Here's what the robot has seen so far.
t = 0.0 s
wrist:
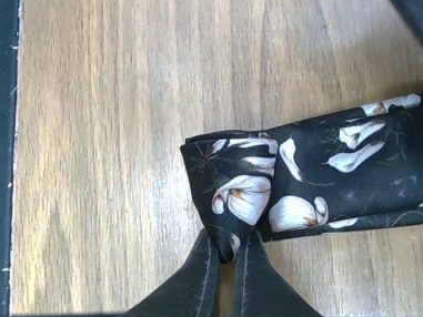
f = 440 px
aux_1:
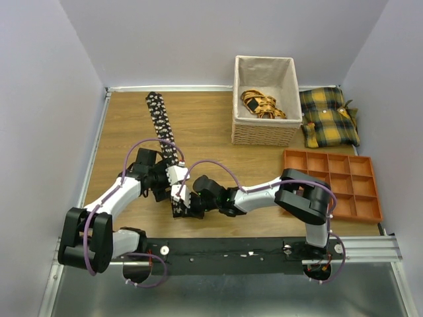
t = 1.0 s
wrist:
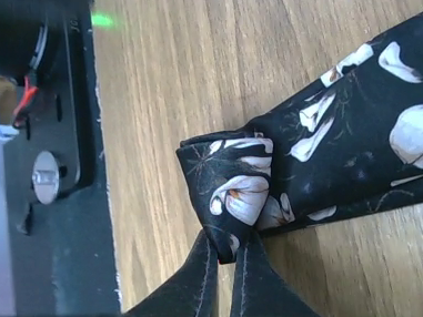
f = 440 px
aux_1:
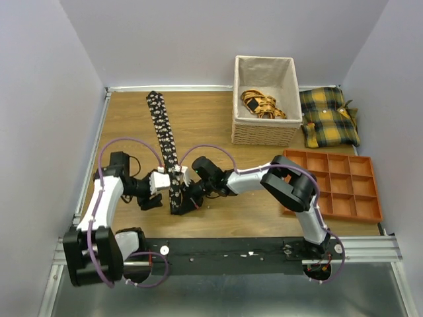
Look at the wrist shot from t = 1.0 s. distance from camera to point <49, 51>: 0.25 m
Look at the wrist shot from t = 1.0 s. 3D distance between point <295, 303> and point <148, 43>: 0.15 m
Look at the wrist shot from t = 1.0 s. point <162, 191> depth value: 0.19 m
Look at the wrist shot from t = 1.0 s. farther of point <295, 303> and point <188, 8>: point <188, 8>
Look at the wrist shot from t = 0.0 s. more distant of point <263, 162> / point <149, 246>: point <149, 246>
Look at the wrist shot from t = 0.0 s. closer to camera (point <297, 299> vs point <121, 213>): point <297, 299>
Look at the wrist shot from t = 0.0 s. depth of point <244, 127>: 0.16 m
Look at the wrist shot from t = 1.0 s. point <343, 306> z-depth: 0.12 m
